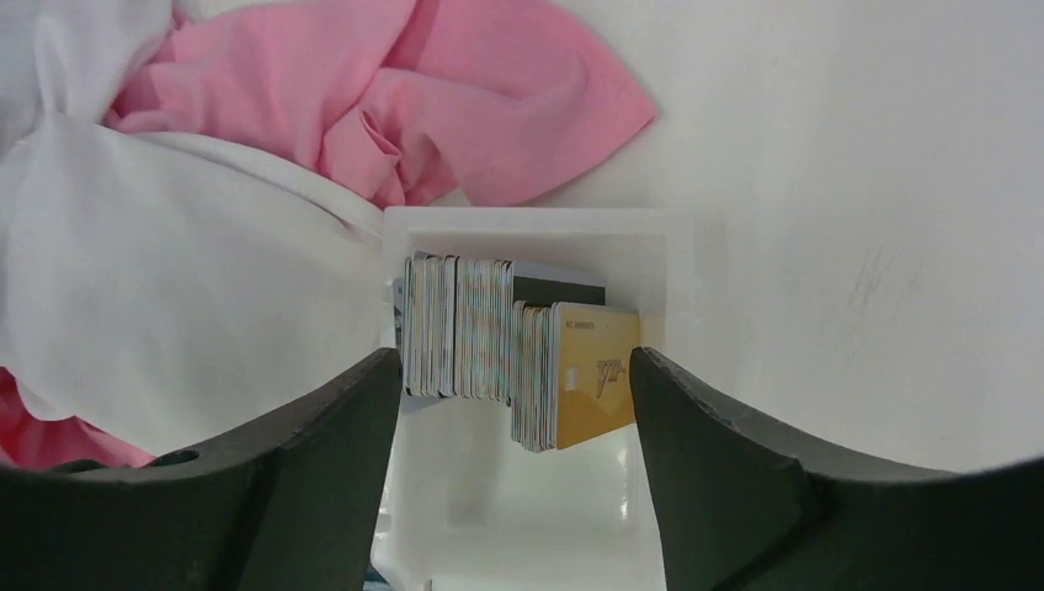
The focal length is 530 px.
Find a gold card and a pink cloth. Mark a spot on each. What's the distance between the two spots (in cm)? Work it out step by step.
Gold card: at (600, 331), depth ~ 22.8 cm
Pink cloth: at (422, 97), depth ~ 24.9 cm
Difference in the image plane ~ 13.4 cm
Depth difference = 24.9 - 22.8 = 2.1 cm
Straight-line distance = sqrt(difference in the image plane**2 + depth difference**2) = sqrt(13.4**2 + 2.1**2) = 13.6 cm
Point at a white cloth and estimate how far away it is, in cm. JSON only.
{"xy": [190, 273], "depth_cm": 22.9}
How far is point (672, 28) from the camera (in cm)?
28.1
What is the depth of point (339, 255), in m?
0.254
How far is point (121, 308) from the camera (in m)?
0.220
